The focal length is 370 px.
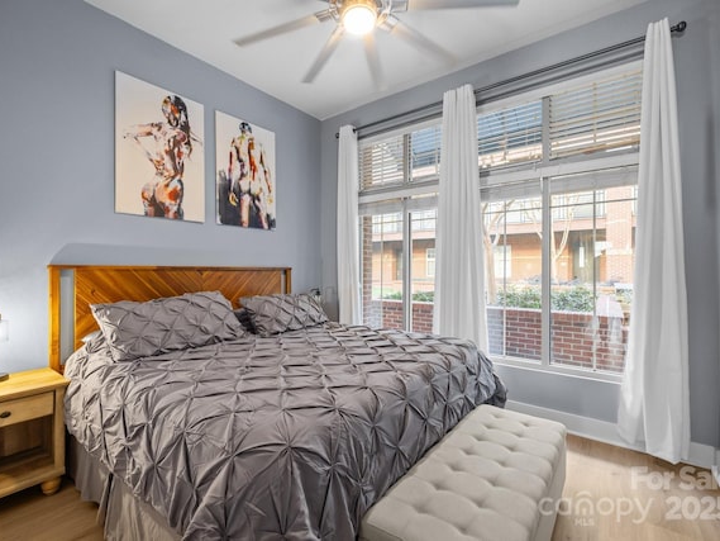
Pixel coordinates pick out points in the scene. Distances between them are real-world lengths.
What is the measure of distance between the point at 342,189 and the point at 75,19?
2.43m

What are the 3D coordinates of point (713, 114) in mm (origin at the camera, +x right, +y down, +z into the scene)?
(2137, -942, 2232)

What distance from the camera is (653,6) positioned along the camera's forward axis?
2.43 meters

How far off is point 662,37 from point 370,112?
2.40 metres

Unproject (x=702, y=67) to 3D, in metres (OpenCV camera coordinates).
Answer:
(2.11, -1.24, 2.27)

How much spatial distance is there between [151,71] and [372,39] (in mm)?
1761

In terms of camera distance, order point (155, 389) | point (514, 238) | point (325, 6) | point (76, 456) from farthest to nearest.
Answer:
point (514, 238)
point (325, 6)
point (76, 456)
point (155, 389)

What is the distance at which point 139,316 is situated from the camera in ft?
7.25

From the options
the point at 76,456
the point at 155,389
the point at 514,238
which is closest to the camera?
the point at 155,389

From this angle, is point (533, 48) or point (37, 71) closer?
point (37, 71)

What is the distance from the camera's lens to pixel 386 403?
1474 mm

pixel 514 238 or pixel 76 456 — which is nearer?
pixel 76 456

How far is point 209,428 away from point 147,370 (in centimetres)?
84

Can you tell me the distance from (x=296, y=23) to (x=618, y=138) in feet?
7.59

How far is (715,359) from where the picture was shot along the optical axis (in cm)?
224

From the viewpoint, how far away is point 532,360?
117 inches

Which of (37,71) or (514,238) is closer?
(37,71)

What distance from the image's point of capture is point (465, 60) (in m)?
3.17

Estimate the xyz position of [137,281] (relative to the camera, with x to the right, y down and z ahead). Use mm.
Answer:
(-1620, 84, 2642)

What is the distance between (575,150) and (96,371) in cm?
345

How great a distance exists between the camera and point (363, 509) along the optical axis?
1.23 meters

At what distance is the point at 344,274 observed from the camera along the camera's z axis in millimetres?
3946

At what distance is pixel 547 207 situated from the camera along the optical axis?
289 cm
